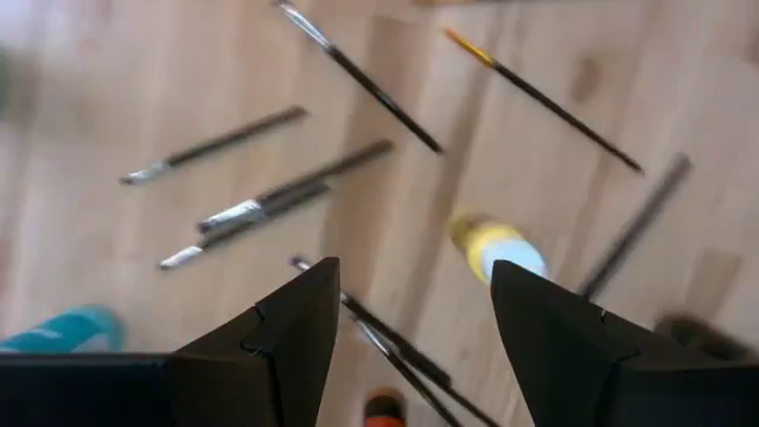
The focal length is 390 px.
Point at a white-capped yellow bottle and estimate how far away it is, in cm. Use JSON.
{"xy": [489, 241], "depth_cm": 19.7}
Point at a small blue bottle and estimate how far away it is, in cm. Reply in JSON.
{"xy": [85, 330], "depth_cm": 26.3}
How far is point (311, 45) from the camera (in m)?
0.26
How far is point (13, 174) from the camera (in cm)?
27.6
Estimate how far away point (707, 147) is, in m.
0.26
